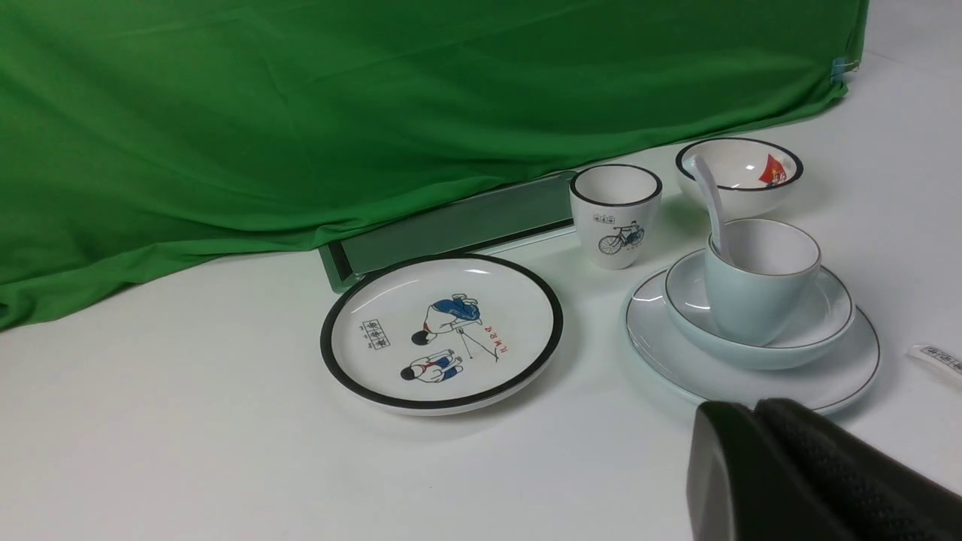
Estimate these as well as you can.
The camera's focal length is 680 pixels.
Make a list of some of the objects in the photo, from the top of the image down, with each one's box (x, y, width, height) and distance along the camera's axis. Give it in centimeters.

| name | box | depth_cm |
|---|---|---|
| green cloth | [0, 0, 867, 328] | 60.0 |
| white spoon | [683, 154, 49, 110] | 47.2 |
| light blue cup | [704, 219, 117, 127] | 45.5 |
| light blue bowl | [664, 249, 192, 121] | 48.4 |
| light blue plate | [622, 270, 260, 144] | 46.2 |

